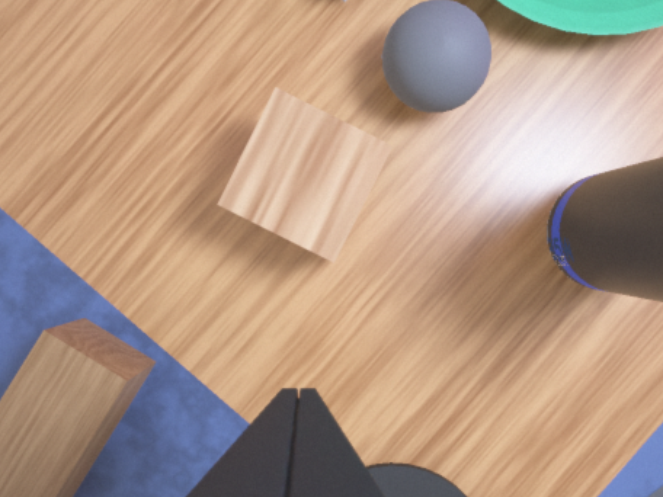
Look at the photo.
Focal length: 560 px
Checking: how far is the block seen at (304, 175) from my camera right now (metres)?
0.211 m
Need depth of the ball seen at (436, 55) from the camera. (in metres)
0.214 m
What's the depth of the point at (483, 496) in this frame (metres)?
0.261 m
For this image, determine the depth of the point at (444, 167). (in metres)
0.259 m
